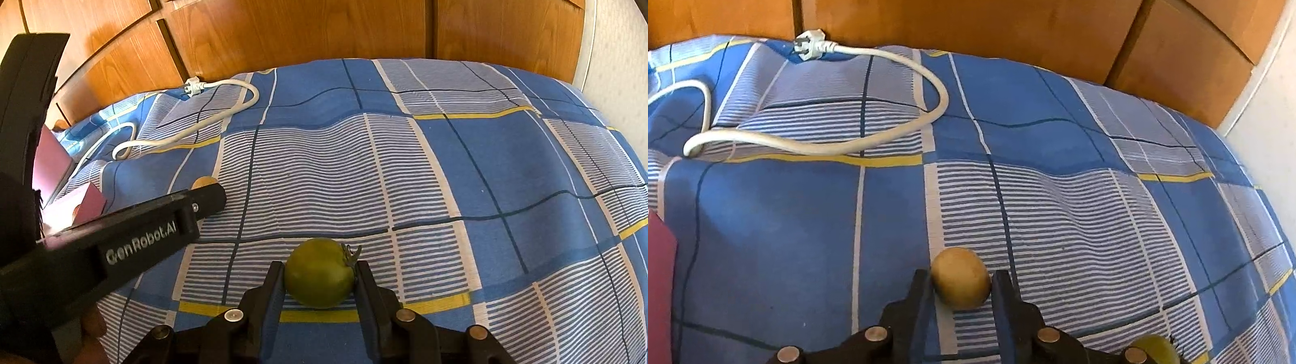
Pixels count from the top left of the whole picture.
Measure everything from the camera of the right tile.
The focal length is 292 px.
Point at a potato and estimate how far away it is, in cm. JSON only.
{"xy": [961, 277], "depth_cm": 11.1}
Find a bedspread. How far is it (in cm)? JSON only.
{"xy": [1058, 204], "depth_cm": 16.9}
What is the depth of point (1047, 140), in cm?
20.3
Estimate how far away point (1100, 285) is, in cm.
14.1
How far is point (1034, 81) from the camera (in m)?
0.253
